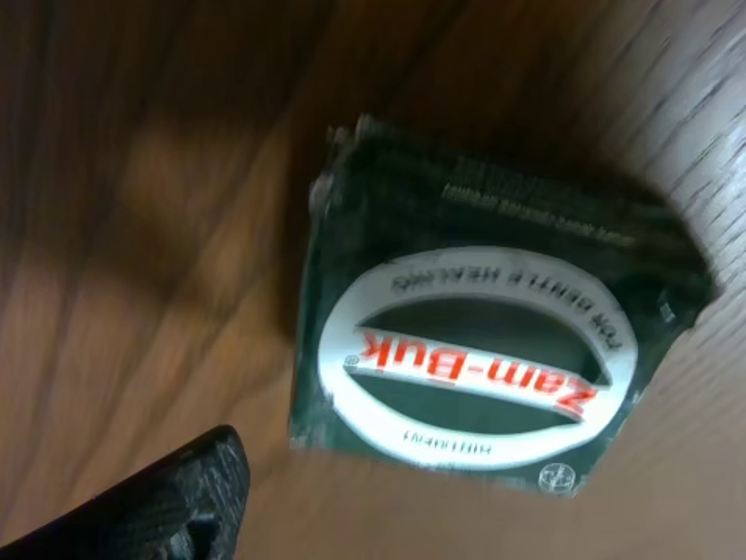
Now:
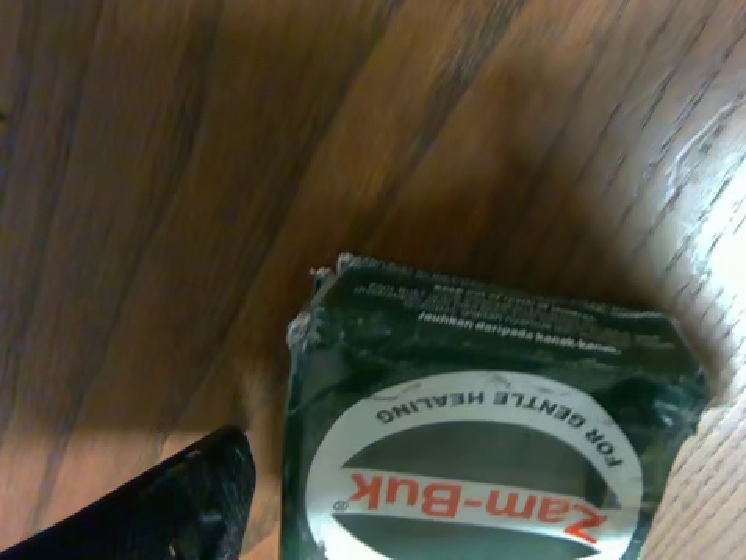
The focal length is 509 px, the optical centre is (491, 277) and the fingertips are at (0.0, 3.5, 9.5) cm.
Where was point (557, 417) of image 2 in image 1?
[567, 299]
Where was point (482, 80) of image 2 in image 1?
out of view
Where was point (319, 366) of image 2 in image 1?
[340, 228]
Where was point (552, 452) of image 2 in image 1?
[557, 331]
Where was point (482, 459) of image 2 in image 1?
[489, 331]
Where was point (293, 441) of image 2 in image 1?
[311, 296]
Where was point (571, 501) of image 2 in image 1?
[567, 375]
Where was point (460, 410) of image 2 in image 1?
[475, 283]
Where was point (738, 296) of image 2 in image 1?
out of view
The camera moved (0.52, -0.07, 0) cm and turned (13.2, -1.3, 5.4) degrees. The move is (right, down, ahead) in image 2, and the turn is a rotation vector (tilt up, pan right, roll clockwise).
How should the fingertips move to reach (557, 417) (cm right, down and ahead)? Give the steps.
In image 1: (567, 299)
Lens distortion: small
Without the rotation = (567, 299) rotated by (-13.2, 1.3, -5.4) degrees = (589, 412)
Shift in x = 589 - 557 = 32 px
Pixels from centre = 589 - 491 = 98 px
Depth = (focal length * move right - pixels from centre * move ahead) / shift = (509 * 0.52 - 98 * 0) / 32 = (264.68 - 0) / 32 = 264.68 / 32 = 8.3 cm
Right of the camera = (x - centre x) * depth / focal length = (557 - 491) * 8.3 / 509 = 1.1 cm
Down from the camera = (y - centre y) * depth / focal length = (417 - 277) * 8.3 / 509 = 2.3 cm
From the fingertips = (right, down, depth) - fingertips = (1.1, 2.3, 8.3) - (0.0, 3.5, 9.5) = (1.1, -1.2, -1.2) cm
Between the fingers? maybe
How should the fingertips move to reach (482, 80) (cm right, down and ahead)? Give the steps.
In image 1: out of view, so can't triangulate
Depth by eye ≈ 8.2 cm
Right of the camera = (x - centre x) * depth / focal length = (482 - 491) * 8.2 / 509 = -0.1 cm
Down from the camera = (y - centre y) * depth / focal length = (80 - 277) * 8.2 / 509 = -3.2 cm
From the fingertips = (right, down, depth) - fingertips = (-0.1, -3.2, 8.2) - (0.0, 3.5, 9.5) = (-0.1, -6.7, -1.3) cm
Between the fingers? no
